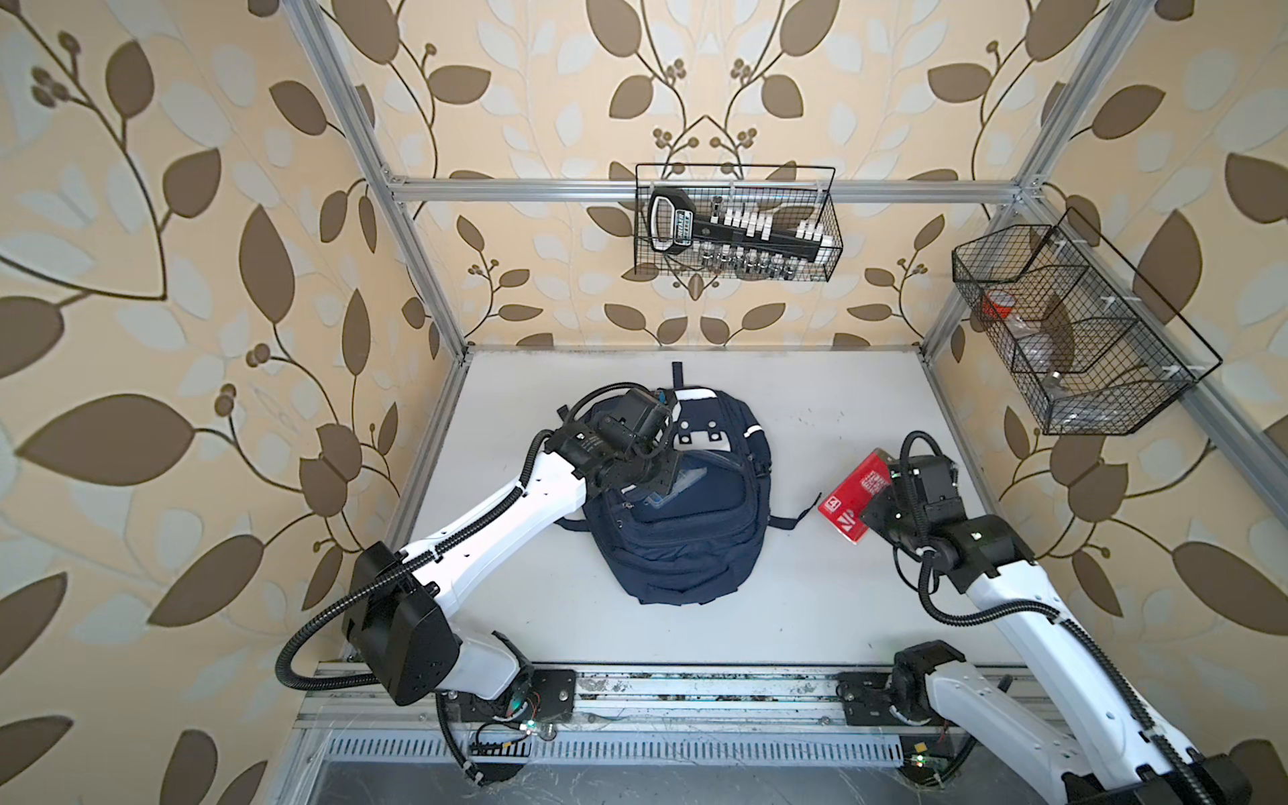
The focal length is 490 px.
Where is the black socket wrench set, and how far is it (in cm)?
(716, 233), 86.5 cm
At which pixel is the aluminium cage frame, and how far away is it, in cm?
(1268, 481), 53.8 cm
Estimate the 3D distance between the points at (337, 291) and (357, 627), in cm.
61.6
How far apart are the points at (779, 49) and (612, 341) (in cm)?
69.5
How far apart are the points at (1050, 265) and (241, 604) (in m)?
1.31
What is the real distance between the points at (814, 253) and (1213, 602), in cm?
71.0
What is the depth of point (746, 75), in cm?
80.5
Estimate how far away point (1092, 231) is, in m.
0.76
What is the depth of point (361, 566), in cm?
43.0
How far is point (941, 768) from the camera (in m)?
0.70
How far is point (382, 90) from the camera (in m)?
0.83
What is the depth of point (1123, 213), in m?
0.74
